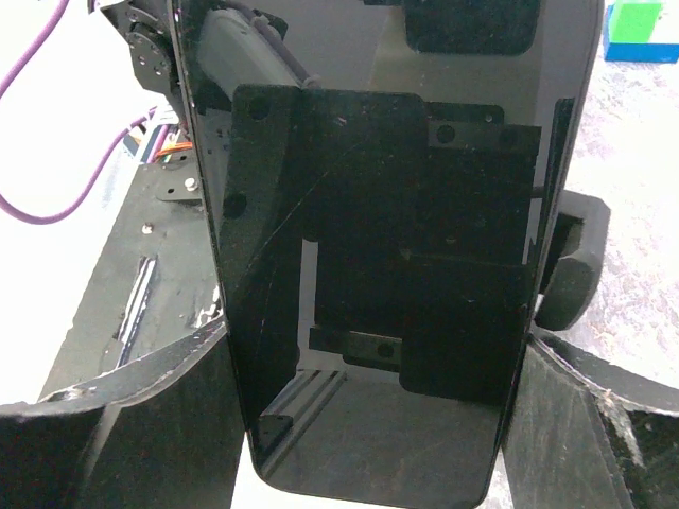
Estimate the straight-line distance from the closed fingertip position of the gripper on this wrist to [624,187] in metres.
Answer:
0.295

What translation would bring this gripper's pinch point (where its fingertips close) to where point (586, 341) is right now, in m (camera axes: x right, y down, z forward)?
(0.150, 0.040, 0.136)

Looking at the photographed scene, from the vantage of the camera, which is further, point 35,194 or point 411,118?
point 35,194

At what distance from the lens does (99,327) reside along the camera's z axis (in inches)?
14.31

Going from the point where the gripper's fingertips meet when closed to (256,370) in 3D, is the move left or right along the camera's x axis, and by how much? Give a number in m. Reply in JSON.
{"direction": "left", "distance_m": 0.031}

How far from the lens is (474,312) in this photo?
0.096 metres

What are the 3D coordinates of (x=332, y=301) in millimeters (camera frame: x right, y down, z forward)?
(-1, 10, 102)

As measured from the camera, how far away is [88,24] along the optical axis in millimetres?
635

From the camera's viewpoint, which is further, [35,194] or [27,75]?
[27,75]

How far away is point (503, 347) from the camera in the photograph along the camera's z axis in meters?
0.099

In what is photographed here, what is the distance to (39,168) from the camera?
1.597 feet

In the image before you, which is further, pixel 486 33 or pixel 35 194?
pixel 35 194

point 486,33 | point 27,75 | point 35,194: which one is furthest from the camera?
point 27,75

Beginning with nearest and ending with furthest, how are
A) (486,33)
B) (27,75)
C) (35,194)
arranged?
(486,33) → (35,194) → (27,75)

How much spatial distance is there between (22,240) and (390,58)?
46.4 centimetres

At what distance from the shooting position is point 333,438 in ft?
0.406

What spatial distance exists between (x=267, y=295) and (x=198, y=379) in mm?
22

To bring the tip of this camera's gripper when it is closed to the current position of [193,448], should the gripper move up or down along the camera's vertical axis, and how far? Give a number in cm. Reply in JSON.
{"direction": "down", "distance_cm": 2.2}

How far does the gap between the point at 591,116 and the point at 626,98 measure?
0.132 ft

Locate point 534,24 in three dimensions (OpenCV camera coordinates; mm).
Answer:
(30, -36, 69)

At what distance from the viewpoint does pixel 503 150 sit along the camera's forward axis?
0.078m

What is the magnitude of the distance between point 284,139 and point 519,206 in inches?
1.77

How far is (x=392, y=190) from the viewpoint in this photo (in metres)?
0.086

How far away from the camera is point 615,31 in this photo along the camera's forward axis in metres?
0.396

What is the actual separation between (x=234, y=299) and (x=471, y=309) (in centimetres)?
5.3

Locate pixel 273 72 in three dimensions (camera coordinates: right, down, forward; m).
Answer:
(-0.011, -0.031, 0.079)
